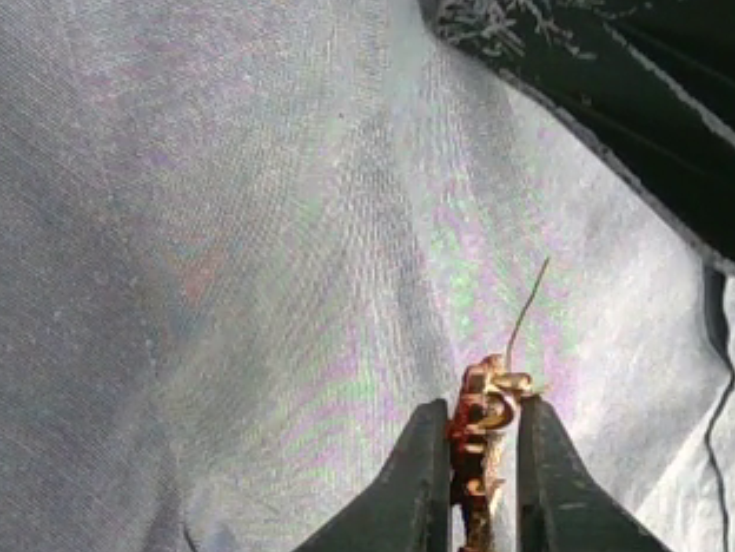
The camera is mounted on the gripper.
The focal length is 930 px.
How long would a straight line from pixel [227, 442] to the brooch at [477, 508] be (cm)? Answer in JSON. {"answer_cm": 5.5}
How long would a straight line from pixel [526, 477] to pixel [634, 161] be (cm)? Answer in JSON. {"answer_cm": 7.7}
How long would a straight line from pixel [135, 369] to pixel [387, 543] be (cm)? Answer in JSON. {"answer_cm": 6.7}
